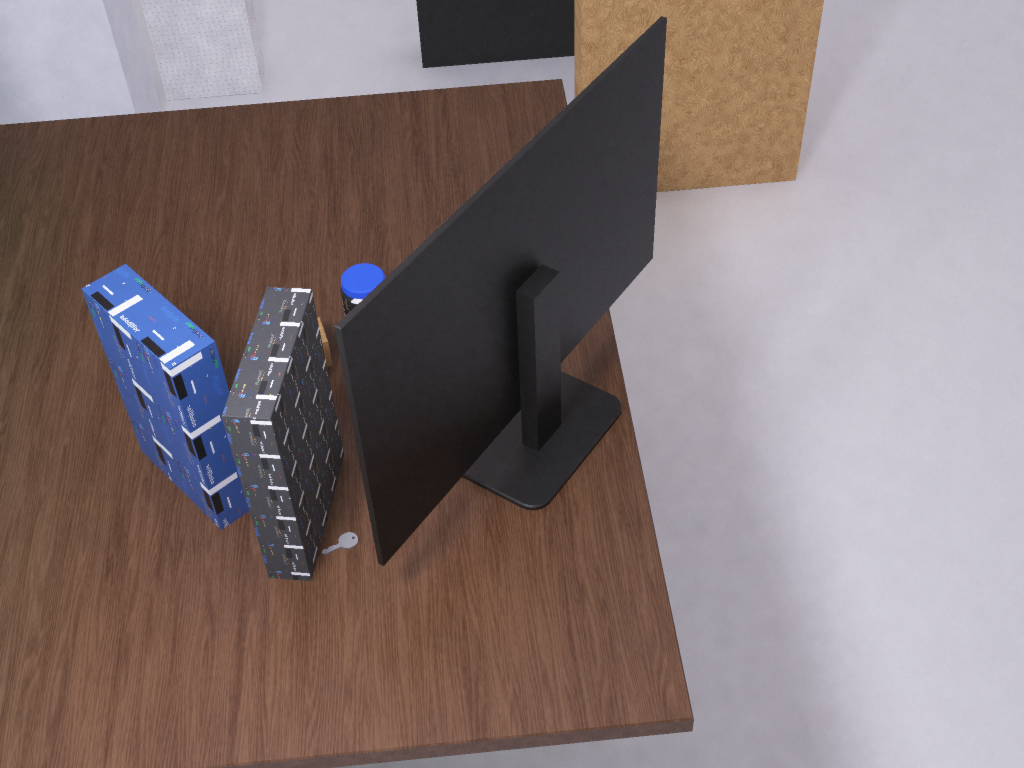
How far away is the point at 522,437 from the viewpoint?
1.71m

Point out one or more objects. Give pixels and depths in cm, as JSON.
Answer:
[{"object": "box", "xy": [169, 389], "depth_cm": 147.8}]

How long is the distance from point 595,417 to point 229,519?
1.600 ft

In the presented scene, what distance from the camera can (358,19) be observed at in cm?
372.3

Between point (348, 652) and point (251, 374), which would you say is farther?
point (348, 652)

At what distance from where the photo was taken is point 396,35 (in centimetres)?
366.1

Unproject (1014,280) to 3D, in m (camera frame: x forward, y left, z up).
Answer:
(2.913, -1.107, 0.228)

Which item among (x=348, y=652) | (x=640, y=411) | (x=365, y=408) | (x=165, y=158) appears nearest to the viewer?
(x=365, y=408)

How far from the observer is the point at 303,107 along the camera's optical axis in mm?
2255

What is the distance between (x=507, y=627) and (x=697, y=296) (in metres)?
1.51

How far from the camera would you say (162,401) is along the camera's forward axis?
5.014ft

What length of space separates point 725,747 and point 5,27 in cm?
211.4

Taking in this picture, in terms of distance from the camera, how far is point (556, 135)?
1.45 m

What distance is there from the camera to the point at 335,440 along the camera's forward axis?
1.67 m

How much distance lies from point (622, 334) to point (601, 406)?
109.9 centimetres

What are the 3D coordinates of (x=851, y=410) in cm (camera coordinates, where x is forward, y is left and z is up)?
(267.1, -68.6, -5.4)

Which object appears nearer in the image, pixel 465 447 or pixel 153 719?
pixel 153 719

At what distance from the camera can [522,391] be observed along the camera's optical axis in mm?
1639
